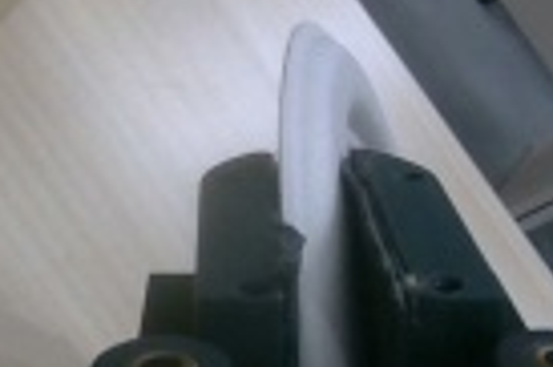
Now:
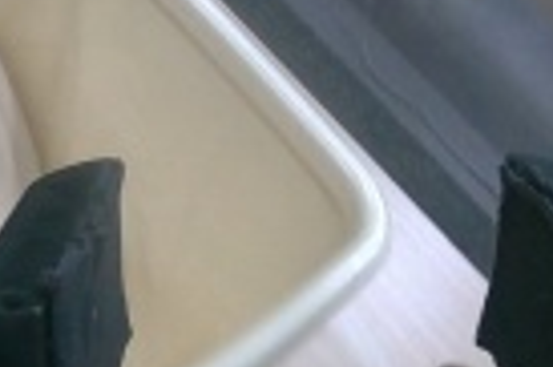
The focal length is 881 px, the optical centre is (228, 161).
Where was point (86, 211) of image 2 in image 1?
on the gripper
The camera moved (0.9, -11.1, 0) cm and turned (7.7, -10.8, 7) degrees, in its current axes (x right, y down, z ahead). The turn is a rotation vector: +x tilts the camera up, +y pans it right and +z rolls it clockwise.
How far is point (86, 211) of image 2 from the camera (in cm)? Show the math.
In image 1: it moves with the camera, so can't triangulate
Depth ≈ 8.8 cm
